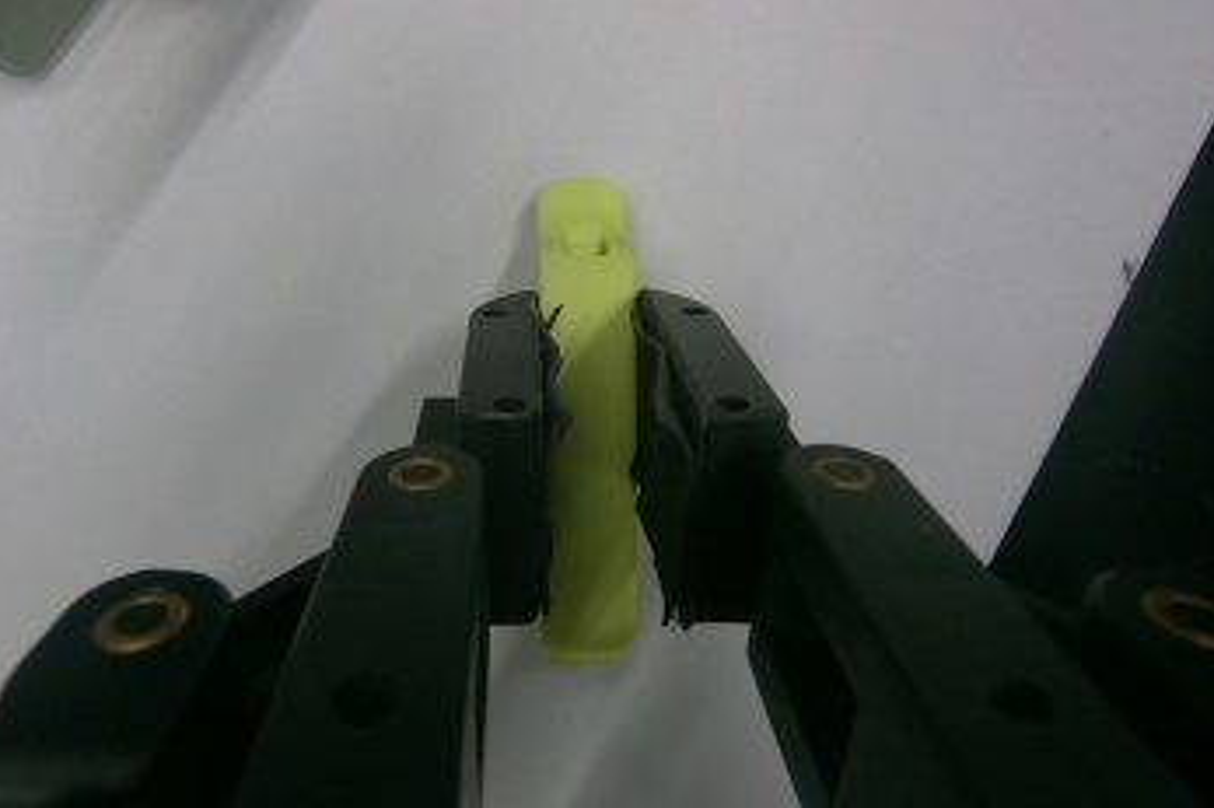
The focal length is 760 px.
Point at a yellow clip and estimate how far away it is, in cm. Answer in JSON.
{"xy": [589, 274], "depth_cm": 9.3}
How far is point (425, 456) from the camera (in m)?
0.068
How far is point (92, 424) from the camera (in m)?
0.107
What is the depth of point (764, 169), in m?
0.119
